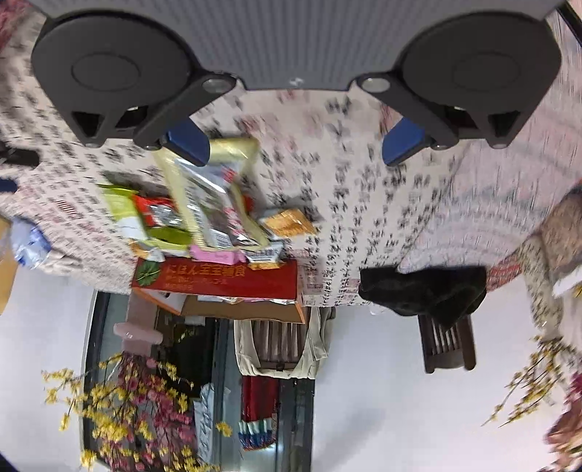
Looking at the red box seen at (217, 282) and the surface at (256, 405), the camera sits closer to the red box seen at (217, 282).
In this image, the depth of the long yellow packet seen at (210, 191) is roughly 10 in.
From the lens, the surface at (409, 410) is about 45 in away.
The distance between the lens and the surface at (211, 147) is 8 in.
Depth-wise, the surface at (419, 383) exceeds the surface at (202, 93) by 41 in.
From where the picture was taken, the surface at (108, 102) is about 2 in away.
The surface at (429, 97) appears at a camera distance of 2 in.
